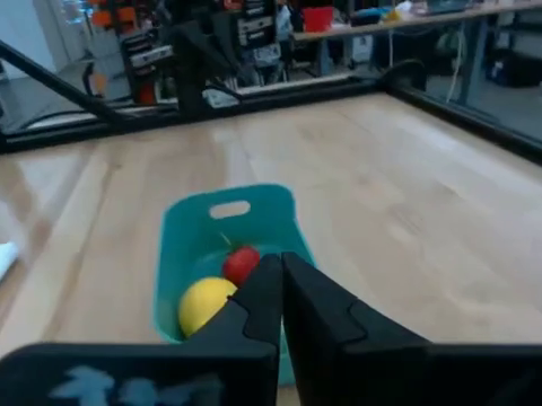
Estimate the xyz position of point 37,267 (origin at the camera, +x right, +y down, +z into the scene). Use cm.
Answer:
(-22.1, 6.1, 32.9)

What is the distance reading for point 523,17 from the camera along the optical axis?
3385 millimetres

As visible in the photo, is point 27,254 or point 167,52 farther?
point 167,52

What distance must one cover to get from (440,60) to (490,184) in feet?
9.505

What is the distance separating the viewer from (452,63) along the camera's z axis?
291.8 centimetres

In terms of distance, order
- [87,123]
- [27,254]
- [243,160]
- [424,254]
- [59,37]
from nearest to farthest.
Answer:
1. [424,254]
2. [27,254]
3. [243,160]
4. [87,123]
5. [59,37]

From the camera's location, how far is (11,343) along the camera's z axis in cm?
25.3

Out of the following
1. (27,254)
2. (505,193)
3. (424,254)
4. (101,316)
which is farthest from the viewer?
(505,193)

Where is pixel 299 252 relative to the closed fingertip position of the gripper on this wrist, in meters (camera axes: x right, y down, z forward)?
(0.020, 0.020, 0.184)

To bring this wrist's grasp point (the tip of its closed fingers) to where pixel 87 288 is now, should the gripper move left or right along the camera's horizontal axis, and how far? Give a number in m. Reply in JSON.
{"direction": "left", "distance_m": 0.159}

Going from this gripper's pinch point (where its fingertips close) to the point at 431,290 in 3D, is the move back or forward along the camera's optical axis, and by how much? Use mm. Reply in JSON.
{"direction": "forward", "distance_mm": 164}

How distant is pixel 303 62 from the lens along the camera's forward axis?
3.482 meters

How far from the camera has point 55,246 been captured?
356 mm

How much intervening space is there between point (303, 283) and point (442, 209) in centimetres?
32.0

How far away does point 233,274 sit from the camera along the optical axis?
26.8 cm

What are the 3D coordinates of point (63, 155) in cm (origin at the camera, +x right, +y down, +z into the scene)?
(-34.5, -8.0, 58.3)

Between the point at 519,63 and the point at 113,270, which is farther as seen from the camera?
the point at 519,63

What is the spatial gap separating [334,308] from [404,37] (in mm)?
2985

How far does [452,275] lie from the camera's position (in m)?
0.285

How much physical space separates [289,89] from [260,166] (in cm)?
31.1

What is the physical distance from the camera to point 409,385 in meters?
0.039

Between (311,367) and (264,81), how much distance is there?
2283mm

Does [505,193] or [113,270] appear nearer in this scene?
[113,270]

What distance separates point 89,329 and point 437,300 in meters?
0.252

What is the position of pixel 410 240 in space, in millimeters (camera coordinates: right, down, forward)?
(119, 33, 325)

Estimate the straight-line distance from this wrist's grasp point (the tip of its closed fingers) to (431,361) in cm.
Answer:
7.5

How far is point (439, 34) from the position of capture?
279.2cm
